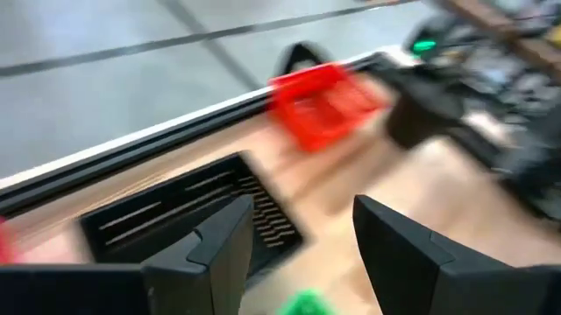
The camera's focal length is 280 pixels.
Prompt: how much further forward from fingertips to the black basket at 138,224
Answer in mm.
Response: That'd be 154 millimetres.

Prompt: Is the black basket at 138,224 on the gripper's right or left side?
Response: For the black basket at 138,224, it's left.

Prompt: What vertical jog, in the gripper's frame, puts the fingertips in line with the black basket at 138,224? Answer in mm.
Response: Move 107 millimetres down.

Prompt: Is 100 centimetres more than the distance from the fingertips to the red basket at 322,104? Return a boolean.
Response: true

